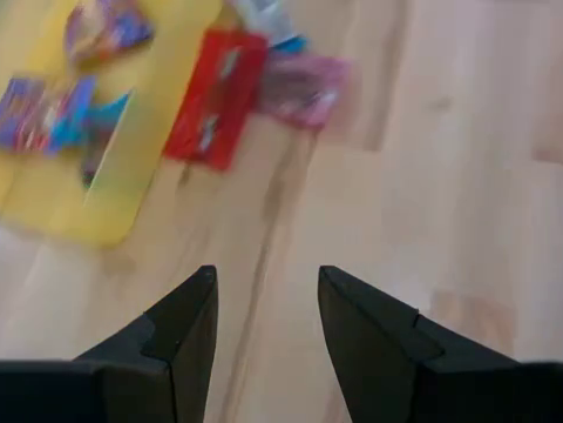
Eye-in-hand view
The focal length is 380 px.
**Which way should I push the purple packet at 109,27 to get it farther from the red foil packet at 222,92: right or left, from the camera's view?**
left

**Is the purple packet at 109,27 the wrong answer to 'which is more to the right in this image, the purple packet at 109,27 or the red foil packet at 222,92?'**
yes

